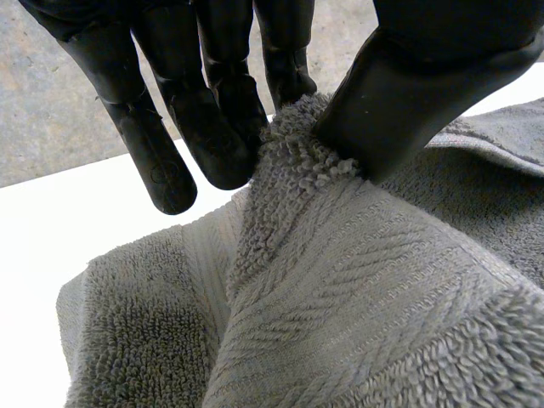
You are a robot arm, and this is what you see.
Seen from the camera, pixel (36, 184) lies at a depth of 0.48 m.
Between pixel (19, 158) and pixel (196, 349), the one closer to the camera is pixel (196, 349).
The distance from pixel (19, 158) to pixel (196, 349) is 0.55 m.
